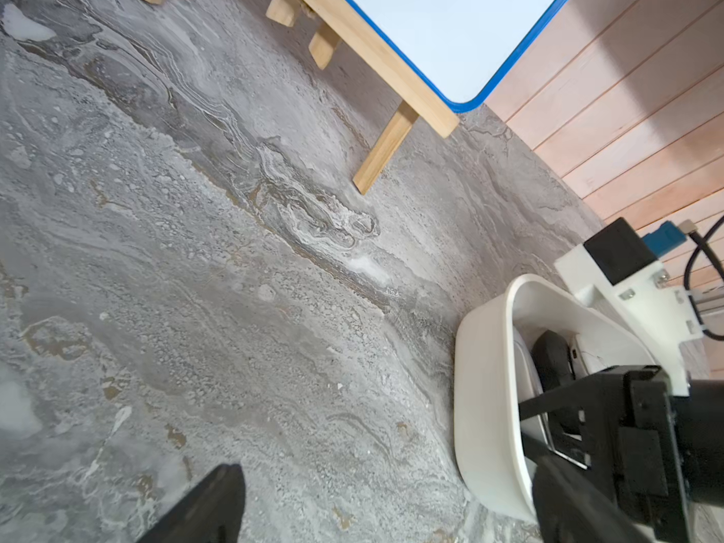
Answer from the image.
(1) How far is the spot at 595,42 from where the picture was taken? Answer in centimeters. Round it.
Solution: 40
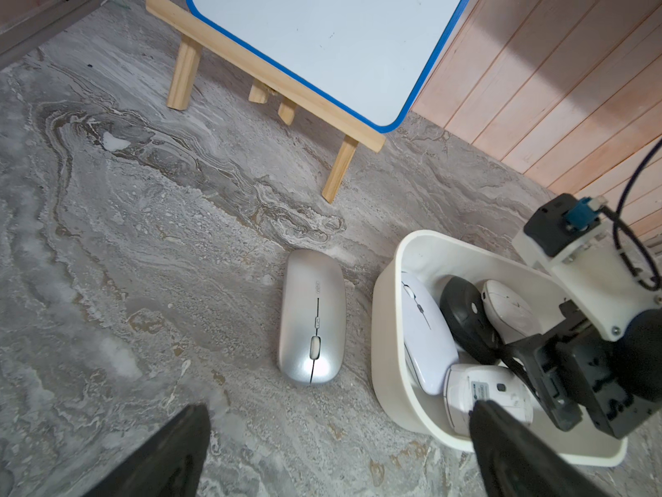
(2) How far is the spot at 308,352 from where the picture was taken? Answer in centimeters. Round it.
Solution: 21
